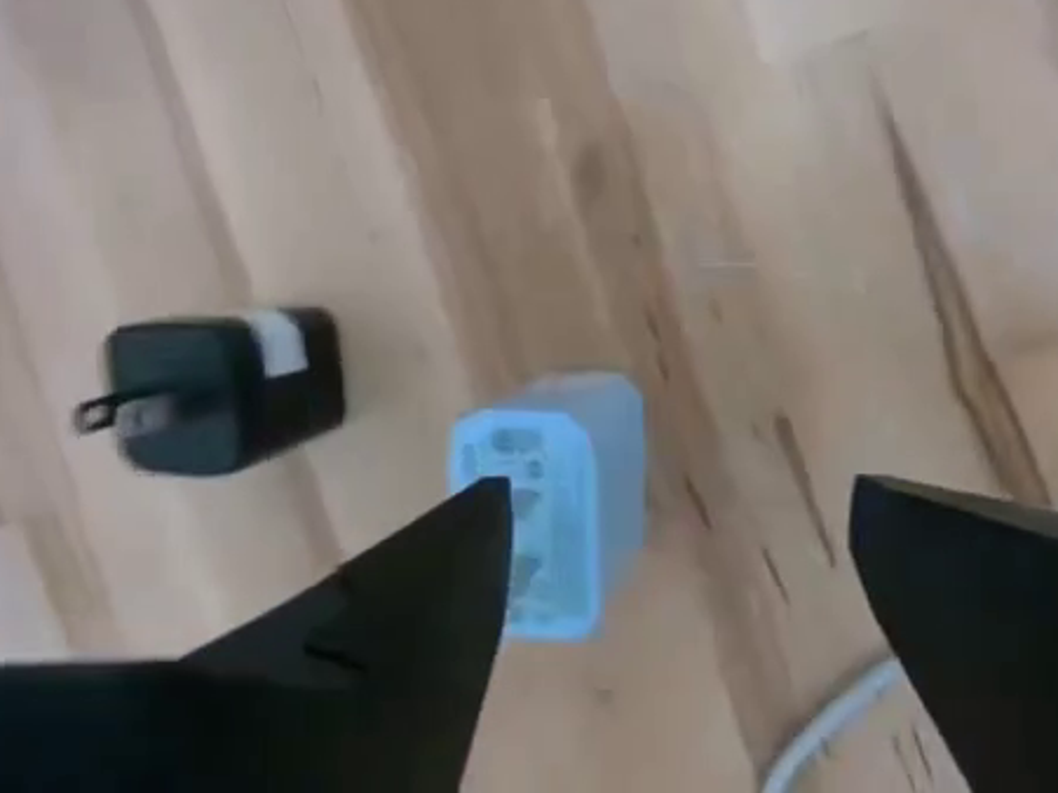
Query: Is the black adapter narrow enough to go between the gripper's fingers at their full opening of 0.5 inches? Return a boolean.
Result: false
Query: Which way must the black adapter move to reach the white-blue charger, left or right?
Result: right
